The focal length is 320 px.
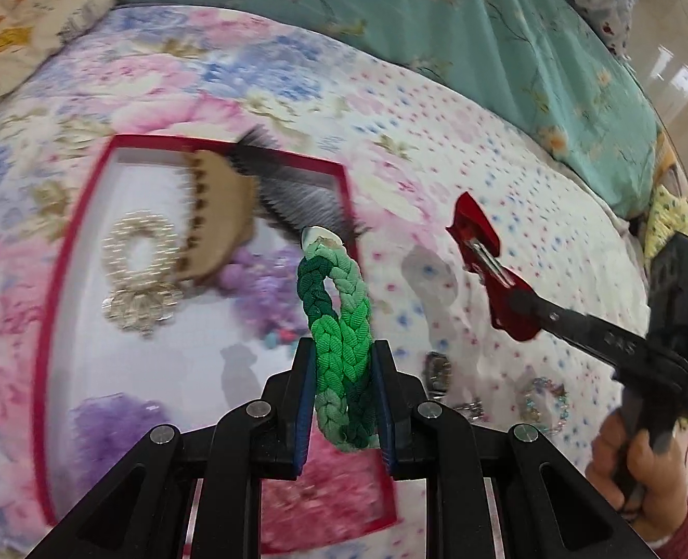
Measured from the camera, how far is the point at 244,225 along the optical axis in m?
0.21

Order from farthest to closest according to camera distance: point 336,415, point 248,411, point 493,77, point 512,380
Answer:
point 493,77 > point 512,380 > point 336,415 > point 248,411

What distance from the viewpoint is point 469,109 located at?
46.8 cm

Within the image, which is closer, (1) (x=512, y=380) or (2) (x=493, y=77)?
(1) (x=512, y=380)

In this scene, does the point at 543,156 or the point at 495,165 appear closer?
the point at 495,165

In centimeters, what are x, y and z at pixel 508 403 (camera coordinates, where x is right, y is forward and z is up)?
(15.7, 26.2, -12.0)

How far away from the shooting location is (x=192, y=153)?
0.22m

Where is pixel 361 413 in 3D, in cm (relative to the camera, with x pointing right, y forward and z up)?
(0.6, 11.3, -5.0)

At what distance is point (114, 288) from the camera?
175 mm

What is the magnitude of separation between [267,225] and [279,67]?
25.6 centimetres

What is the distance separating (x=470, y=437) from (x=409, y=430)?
0.053 ft

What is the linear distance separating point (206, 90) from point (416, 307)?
317 millimetres

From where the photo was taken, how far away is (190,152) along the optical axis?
227 mm

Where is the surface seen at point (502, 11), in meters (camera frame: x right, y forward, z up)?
(0.256, 0.328, 0.424)

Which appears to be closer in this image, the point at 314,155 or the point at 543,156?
the point at 314,155

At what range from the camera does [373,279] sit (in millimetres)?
269

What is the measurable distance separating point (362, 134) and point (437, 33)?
0.24 m

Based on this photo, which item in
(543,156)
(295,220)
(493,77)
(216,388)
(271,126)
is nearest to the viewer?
(216,388)

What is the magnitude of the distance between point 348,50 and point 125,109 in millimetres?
308

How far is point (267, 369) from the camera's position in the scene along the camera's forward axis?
0.20 meters

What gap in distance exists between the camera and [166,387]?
0.547 ft

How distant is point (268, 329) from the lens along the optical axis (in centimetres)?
20.7
